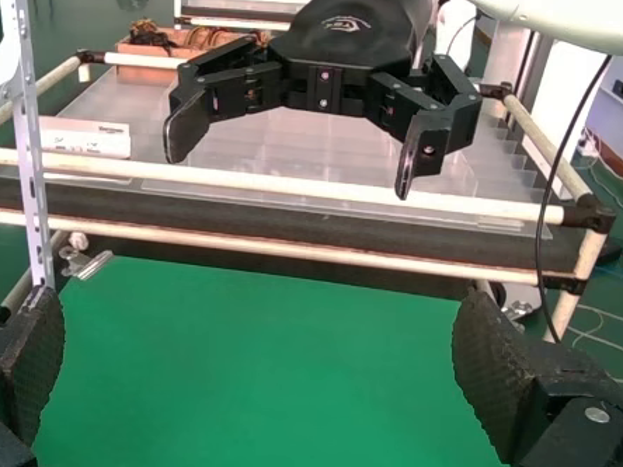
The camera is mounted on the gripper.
What's the distance from my viewpoint to the spot at pixel (142, 453)?
I'd estimate 52.9 cm.
Is the spot at pixel (146, 61) nearer the camera than the spot at pixel (285, 305) is? (Y/N)
N
The spot at pixel (366, 163) or the spot at pixel (237, 83): which one is nearer the camera?
The spot at pixel (237, 83) is in front.
Work out how far the spot at pixel (274, 152) is from the camera's viewpoint.
It's 113.6 cm away.
Camera-to-spot at pixel (553, 152) range?
122.6 cm, roughly.
Quick check: how far is the spot at pixel (285, 305) from the spot at pixel (142, 453)?
Estimated: 28.4 cm.
